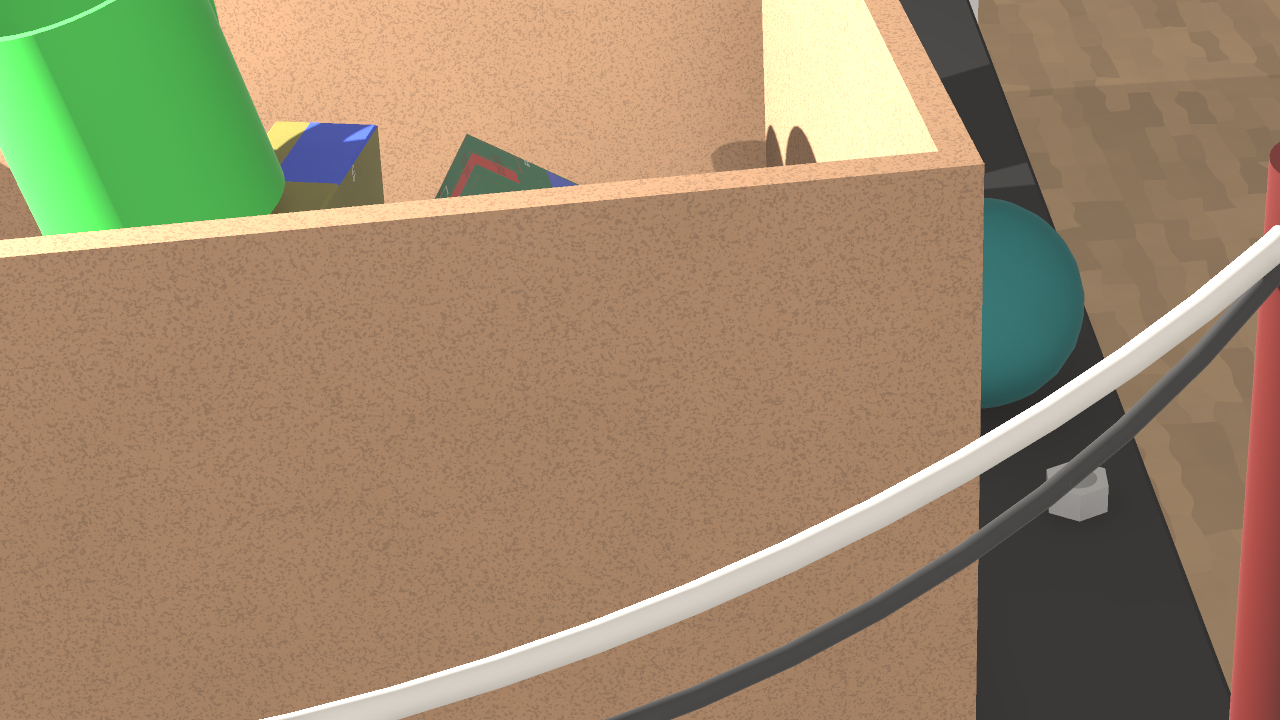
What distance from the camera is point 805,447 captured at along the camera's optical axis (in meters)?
0.69

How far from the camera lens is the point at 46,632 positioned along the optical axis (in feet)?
2.25

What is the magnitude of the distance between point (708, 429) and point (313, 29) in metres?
0.30

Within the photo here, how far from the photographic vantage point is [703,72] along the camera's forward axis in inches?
37.48

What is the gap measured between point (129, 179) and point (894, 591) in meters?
0.39

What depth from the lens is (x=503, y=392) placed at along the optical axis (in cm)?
66.8

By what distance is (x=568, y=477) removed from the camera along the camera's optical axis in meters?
0.68

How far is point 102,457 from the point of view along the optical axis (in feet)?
2.18

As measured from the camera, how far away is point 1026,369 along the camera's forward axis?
37.33 inches

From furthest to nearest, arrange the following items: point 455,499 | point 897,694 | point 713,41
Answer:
point 713,41 → point 897,694 → point 455,499

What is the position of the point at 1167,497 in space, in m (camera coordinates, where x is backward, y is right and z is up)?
(-2.206, 0.416, -0.109)

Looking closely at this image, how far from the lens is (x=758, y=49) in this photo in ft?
3.12

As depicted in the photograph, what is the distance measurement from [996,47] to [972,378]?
7.686 feet

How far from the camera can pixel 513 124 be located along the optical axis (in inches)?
37.53

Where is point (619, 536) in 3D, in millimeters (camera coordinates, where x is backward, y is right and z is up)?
(-692, -5, -44)

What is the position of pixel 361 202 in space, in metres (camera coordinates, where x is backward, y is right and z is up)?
(-0.887, -0.088, 0.050)

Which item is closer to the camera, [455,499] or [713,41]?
[455,499]

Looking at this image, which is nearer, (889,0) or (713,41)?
(889,0)

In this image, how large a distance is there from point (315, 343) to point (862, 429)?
13.6 centimetres

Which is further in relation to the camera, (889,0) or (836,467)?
(889,0)

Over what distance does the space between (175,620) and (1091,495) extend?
1.136 feet

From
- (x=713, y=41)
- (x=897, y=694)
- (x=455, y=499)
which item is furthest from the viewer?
(x=713, y=41)

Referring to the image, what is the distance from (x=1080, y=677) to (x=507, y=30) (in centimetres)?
28.7
